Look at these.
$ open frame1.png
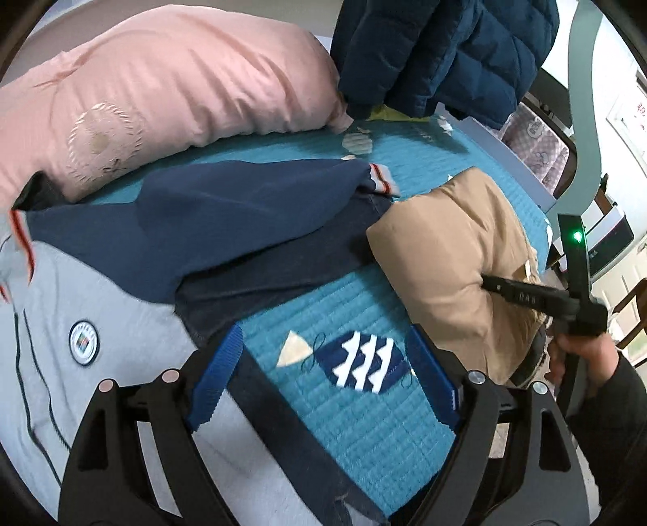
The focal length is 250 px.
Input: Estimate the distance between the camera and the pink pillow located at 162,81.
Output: ~0.193 m
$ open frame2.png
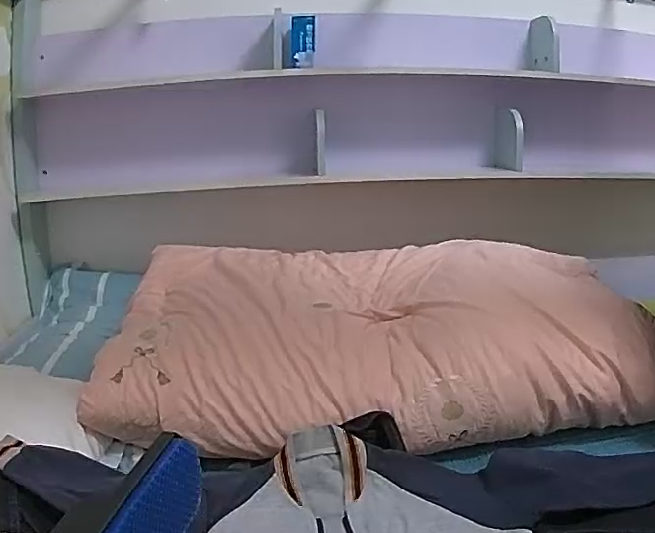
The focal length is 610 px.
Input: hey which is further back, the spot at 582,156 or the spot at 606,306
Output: The spot at 582,156
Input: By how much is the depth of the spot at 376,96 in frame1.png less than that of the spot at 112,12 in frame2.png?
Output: 1.004 m
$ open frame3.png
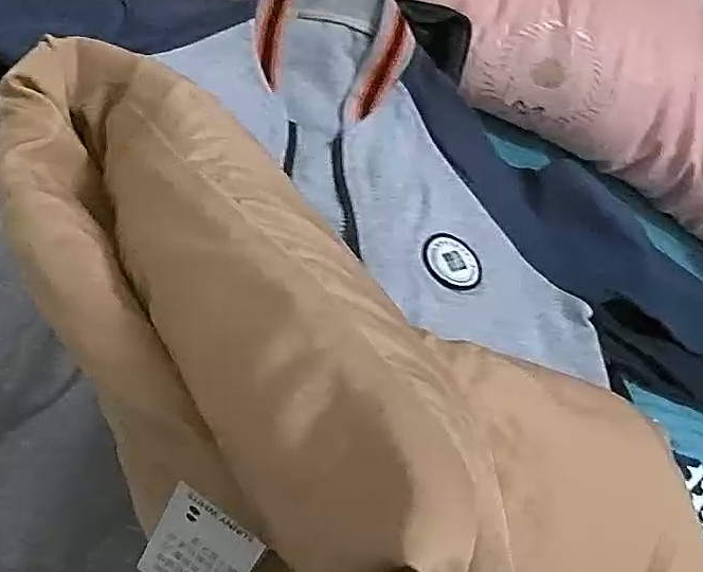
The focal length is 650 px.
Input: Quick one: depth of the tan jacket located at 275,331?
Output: ~0.106 m
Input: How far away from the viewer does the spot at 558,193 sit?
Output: ~0.589 m
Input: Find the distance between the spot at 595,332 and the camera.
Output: ~0.499 m
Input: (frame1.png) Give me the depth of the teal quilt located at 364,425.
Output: ~0.193 m
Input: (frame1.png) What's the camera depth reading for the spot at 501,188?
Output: ~0.555 m
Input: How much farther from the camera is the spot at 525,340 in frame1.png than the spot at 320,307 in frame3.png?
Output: 0.086 m
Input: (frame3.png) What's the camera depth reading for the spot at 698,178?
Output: ~0.640 m
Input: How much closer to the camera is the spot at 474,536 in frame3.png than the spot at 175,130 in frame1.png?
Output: 0.168 m
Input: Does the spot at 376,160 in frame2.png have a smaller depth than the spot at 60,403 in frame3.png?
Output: No
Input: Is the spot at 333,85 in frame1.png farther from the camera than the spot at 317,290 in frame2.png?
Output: No
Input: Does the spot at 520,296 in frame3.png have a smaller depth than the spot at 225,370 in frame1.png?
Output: No
